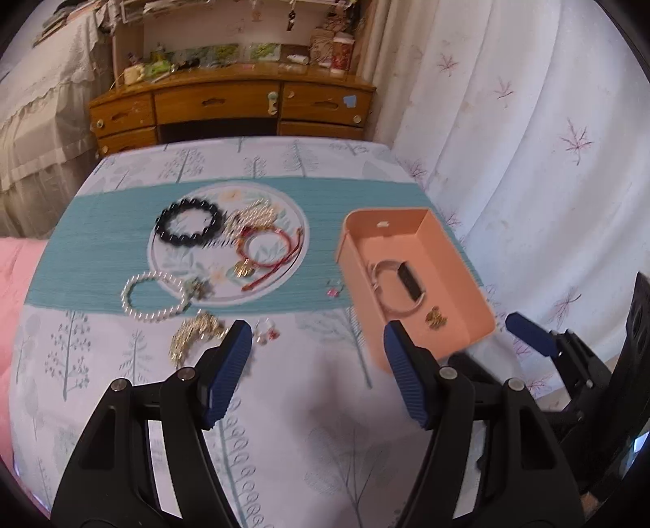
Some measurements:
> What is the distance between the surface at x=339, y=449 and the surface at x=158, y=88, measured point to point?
107.5 centimeters
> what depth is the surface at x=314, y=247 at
29.0 centimeters
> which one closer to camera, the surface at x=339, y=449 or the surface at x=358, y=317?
The surface at x=339, y=449
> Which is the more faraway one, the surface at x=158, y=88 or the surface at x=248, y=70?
The surface at x=248, y=70
